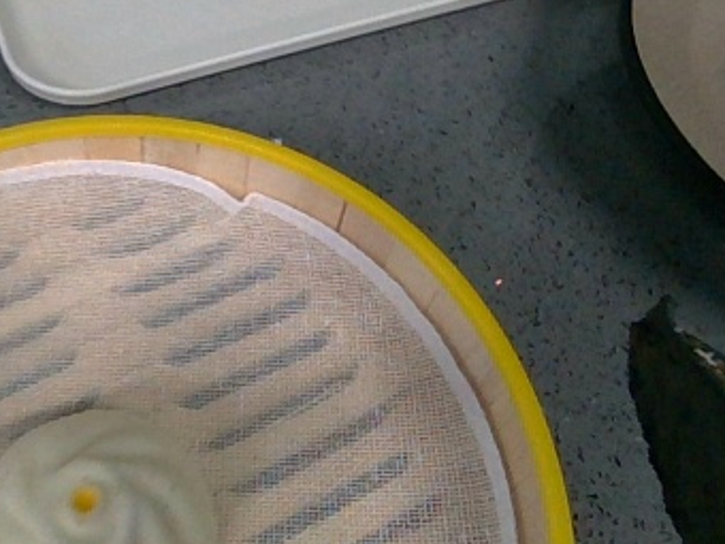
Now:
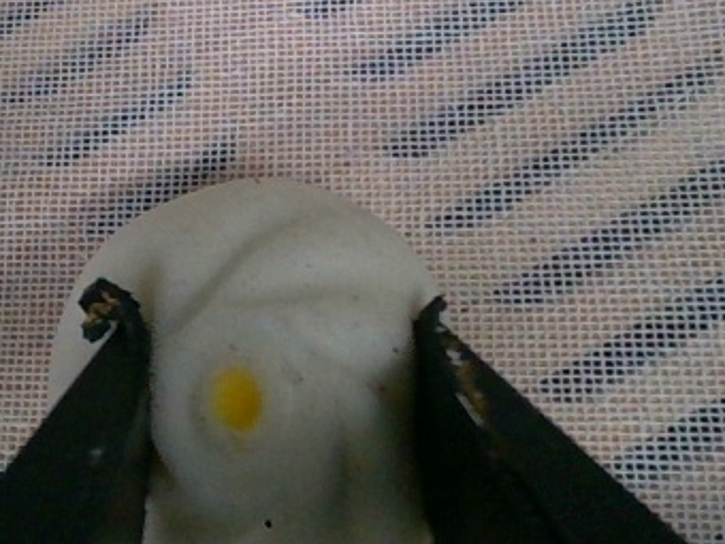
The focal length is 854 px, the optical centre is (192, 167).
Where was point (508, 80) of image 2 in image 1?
[249, 370]
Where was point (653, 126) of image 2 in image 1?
[321, 400]
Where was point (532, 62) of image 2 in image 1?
[263, 361]
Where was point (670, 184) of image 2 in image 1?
[328, 432]
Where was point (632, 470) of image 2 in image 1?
out of view
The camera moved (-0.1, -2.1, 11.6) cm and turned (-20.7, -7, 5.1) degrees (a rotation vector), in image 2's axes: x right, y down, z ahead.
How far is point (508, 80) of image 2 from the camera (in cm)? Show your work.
Match in image 1: (249, 370)
Lens distortion: small
With the camera's turn undone = (249, 370) rotated by (20.7, 7, -5.1) degrees = (358, 47)
Shift in x = 358 - 508 = -150 px
Pixels from centre = 358 - 192 = 166 px
Depth = (focal length * move right - pixels from centre * move ahead) / shift = (854 * (-0.1) - 166 * 11.6) / (-150) = (-85.4 - 1925.6) / (-150) = -2011 / (-150) = 13.4 cm
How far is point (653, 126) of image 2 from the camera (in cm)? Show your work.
Match in image 1: (321, 400)
Lens distortion: small
With the camera's turn undone = (321, 400) rotated by (20.7, 7, -5.1) degrees = (432, 71)
Shift in x = 432 - 653 = -221 px
Pixels from centre = 432 - 192 = 240 px
Depth = (focal length * move right - pixels from centre * move ahead) / shift = (854 * (-0.1) - 240 * 11.6) / (-221) = (-85.4 - 2784) / (-221) = -2869.4 / (-221) = 13.0 cm
